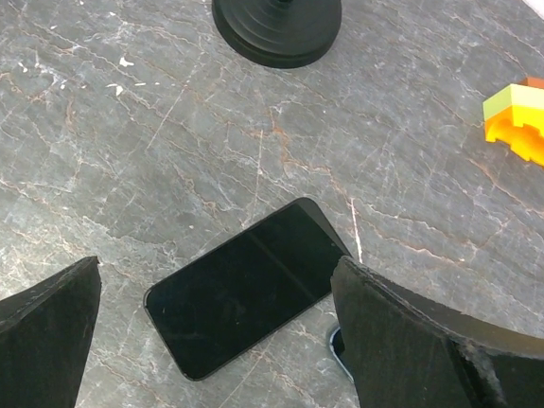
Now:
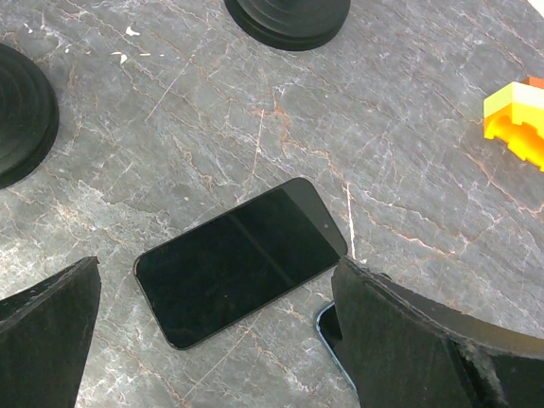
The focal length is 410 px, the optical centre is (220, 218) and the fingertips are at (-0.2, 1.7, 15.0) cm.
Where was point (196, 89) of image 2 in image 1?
[193, 115]
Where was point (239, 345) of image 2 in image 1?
[254, 371]
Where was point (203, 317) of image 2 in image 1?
[216, 345]
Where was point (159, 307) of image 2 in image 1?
[171, 338]
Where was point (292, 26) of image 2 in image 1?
[285, 44]
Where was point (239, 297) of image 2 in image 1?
[251, 323]
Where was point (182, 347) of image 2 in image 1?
[197, 378]
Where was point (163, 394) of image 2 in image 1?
out of view
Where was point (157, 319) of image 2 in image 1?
[170, 350]
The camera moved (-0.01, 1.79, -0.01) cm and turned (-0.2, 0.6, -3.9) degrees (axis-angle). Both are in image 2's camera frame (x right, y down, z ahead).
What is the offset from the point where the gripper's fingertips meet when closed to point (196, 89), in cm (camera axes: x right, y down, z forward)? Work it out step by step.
In image 1: (193, 115)
Lens distortion: small
Without the rotation = (193, 115) rotated by (0.2, -0.6, 3.9) degrees = (196, 112)
Parallax in y = 112 - 89 = 23 px
Pixels from centre = 112 - 218 = -106 px
Depth = (focal length * move down - pixels from centre * move ahead) / parallax = (410 * 1.79 - (-106) * (-0.01)) / 23 = (733.9 - 1.06) / 23 = 732.84 / 23 = 31.9 cm
Right of the camera = (x - centre x) * depth / focal length = (196 - 220) * 31.9 / 410 = -1.9 cm
Down from the camera = (y - centre y) * depth / focal length = (89 - 218) * 31.9 / 410 = -10.0 cm
Offset = (right, down, depth) - fingertips = (-1.9, -10.0, 31.9) - (-0.2, 1.7, 15.0) = (-1.7, -11.7, 16.9) cm
Would closing now pinch that exact spot? no
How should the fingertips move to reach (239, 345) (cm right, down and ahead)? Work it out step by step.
In image 1: (254, 371)
Lens distortion: small
Without the rotation = (254, 371) rotated by (0.2, -0.6, 3.9) degrees = (239, 371)
Parallax in y = 371 - 345 = 26 px
Pixels from centre = 371 - 218 = 153 px
Depth = (focal length * move down - pixels from centre * move ahead) / parallax = (410 * 1.79 - 153 * (-0.01)) / 26 = (733.9 - (-1.53)) / 26 = 735.43 / 26 = 28.3 cm
Right of the camera = (x - centre x) * depth / focal length = (239 - 220) * 28.3 / 410 = 1.3 cm
Down from the camera = (y - centre y) * depth / focal length = (345 - 218) * 28.3 / 410 = 8.8 cm
Offset = (right, down, depth) - fingertips = (1.3, 8.8, 28.3) - (-0.2, 1.7, 15.0) = (1.5, 7.1, 13.3) cm
Would closing now pinch that exact spot? no
